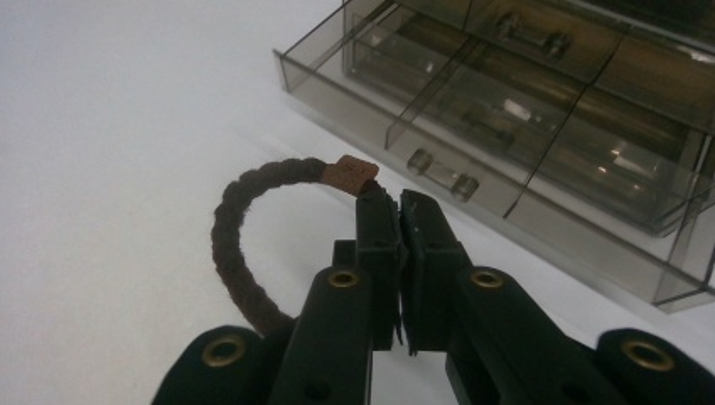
<question>distance the drawer handle at (442,174) and pixel (413,164)
Reply in plain English.</question>
<answer>~1.5 centimetres</answer>
<question>Pixel (110,78) — depth? Reply in plain English.</question>
<answer>About 28.1 centimetres from the camera.</answer>
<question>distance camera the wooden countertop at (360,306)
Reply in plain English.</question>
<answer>No wooden countertop in view, so I can't say.</answer>
<question>Measure the straight-line distance from pixel (479,75) to pixel (85,169). Reply in plain English.</question>
<answer>Around 25.4 centimetres.</answer>
